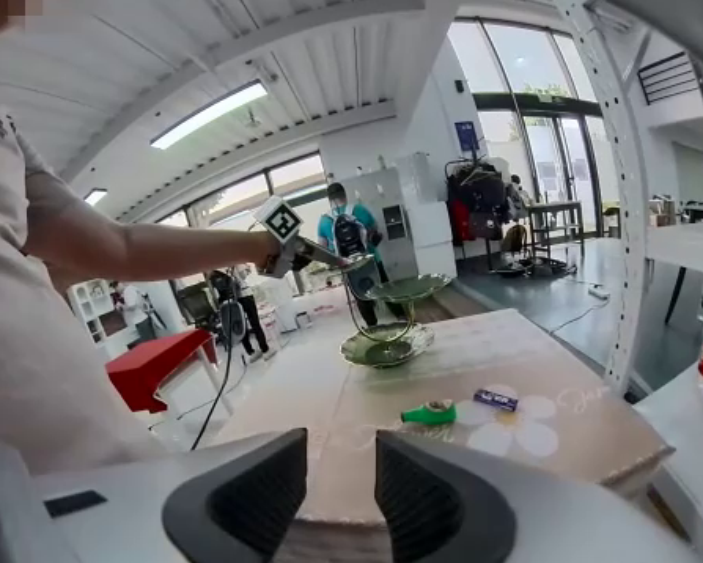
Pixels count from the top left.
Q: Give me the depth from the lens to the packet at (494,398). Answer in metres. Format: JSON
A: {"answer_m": 0.347}
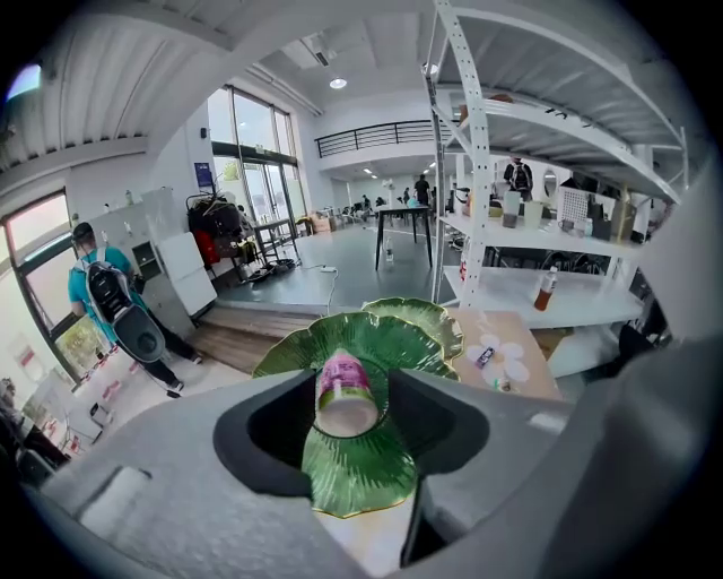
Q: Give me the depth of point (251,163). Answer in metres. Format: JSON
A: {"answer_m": 3.322}
